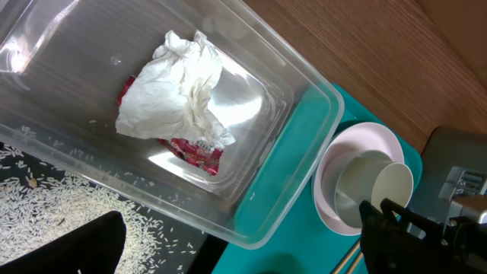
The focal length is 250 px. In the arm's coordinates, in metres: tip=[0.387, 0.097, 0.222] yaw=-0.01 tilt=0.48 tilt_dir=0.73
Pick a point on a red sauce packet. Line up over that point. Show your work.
Red sauce packet: pixel (200, 155)
Where the gripper would land: (181, 145)
Offset right in the image ≈ 0.020 m
Offset up in the image ≈ -0.014 m
Image right, in the arm's axes = (cos(yaw), sin(yaw)) = (cos(-0.01), sin(-0.01)) = (1.000, -0.010)
Image up, in the arm's axes = (-sin(yaw), cos(yaw)) = (0.010, 1.000)
Move = offset right × image right + offset up × image up = 0.020 × (1.000, -0.010) + (-0.014) × (0.010, 1.000) = (0.020, -0.014) m
New position = tip + move = (0.387, 0.097) + (0.020, -0.014) = (0.407, 0.083) m
Length of the move = √(0.020² + (-0.014)²) = 0.024 m
Lined up before the move (within 0.02 m)? 0.024 ≥ 0.02, so no
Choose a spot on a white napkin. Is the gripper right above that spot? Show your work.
White napkin: pixel (164, 113)
Where the gripper would land: (181, 145)
Offset right in the image ≈ -0.016 m
Offset up in the image ≈ 0.035 m
Image right, in the arm's axes = (cos(yaw), sin(yaw)) = (cos(-0.01), sin(-0.01)) = (1.000, -0.010)
Image up, in the arm's axes = (-sin(yaw), cos(yaw)) = (0.010, 1.000)
Move = offset right × image right + offset up × image up = -0.016 × (1.000, -0.010) + 0.035 × (0.010, 1.000) = (-0.016, 0.035) m
New position = tip + move = (0.387, 0.097) + (-0.016, 0.035) = (0.371, 0.132) m
Length of the move = √((-0.016)² + 0.035²) = 0.038 m
Lined up (within 0.02 m)? 0.038 ≥ 0.02, so no
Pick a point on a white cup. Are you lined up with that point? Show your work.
White cup: pixel (376, 179)
Where the gripper would land: (181, 145)
Offset right in the image ≈ 0.227 m
Offset up in the image ≈ -0.047 m
Image right, in the arm's axes = (cos(yaw), sin(yaw)) = (cos(-0.01), sin(-0.01)) = (1.000, -0.010)
Image up, in the arm's axes = (-sin(yaw), cos(yaw)) = (0.010, 1.000)
Move = offset right × image right + offset up × image up = 0.227 × (1.000, -0.010) + (-0.047) × (0.010, 1.000) = (0.227, -0.049) m
New position = tip + move = (0.387, 0.097) + (0.227, -0.049) = (0.614, 0.048) m
Length of the move = √(0.227² + (-0.049)²) = 0.232 m
Lined up (within 0.02 m)? 0.232 ≥ 0.02, so no
